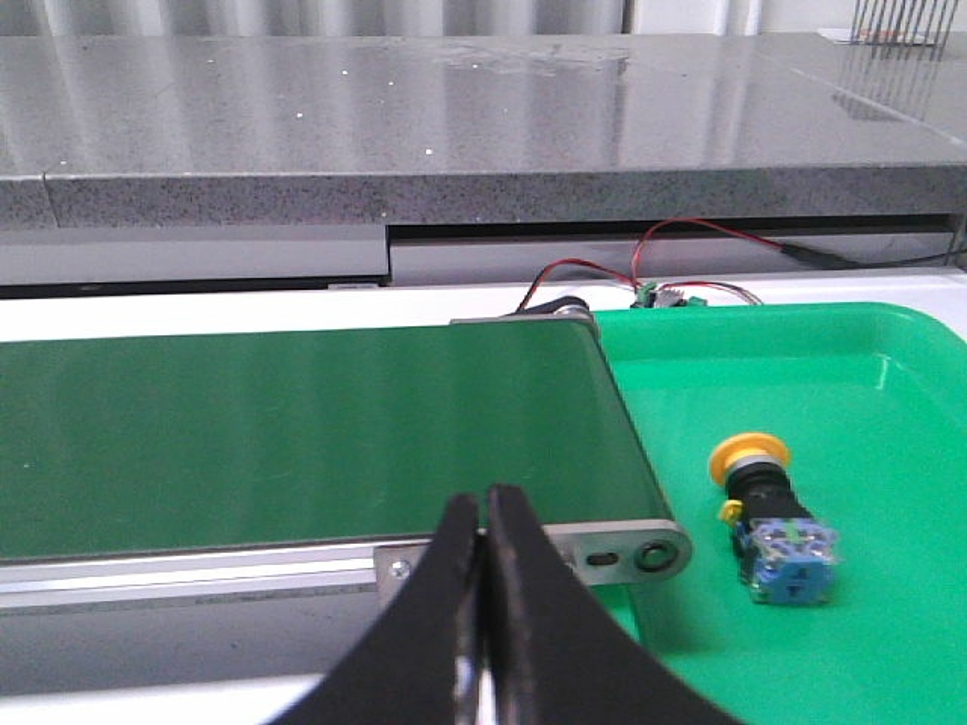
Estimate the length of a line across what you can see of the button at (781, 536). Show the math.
True size ≈ 8.2 cm
Edge pixels: (749, 434), (802, 604)
Size in pixels = √((802 − 749)² + (604 − 434)²) = 178 px
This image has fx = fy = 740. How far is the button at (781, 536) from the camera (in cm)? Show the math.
Depth = focal length × true size / size in pixels = 740 × 8.2 / 178 = 34.1 cm
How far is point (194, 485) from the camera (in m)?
0.287
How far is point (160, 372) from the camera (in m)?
0.350
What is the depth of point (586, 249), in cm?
55.3
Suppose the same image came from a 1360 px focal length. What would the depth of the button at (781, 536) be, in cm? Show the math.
Depth = focal length × true size / size in pixels = 1360 × 8.2 / 178 = 62.7 cm
